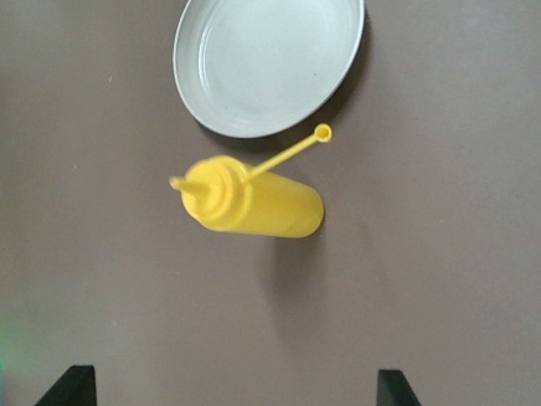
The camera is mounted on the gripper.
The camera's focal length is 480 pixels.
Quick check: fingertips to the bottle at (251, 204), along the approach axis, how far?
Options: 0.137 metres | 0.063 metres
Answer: 0.137 metres
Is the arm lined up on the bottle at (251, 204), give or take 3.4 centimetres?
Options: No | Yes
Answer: No
